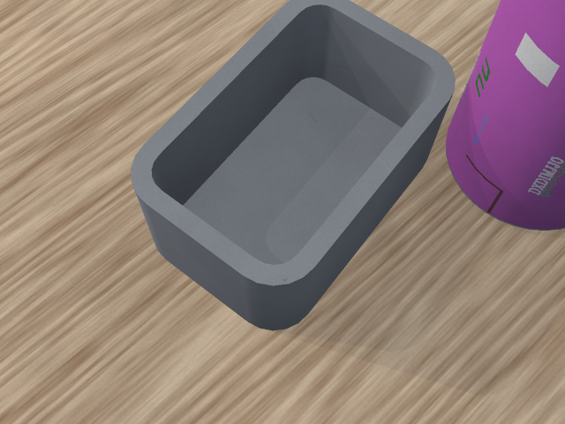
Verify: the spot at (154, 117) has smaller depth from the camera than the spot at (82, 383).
Nope

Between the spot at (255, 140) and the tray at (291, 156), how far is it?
1.6 cm

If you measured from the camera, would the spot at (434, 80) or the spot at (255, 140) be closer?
The spot at (434, 80)

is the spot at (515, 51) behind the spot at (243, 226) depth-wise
Nope

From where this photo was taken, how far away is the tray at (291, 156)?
27.4 cm

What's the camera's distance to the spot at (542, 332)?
24.7 cm

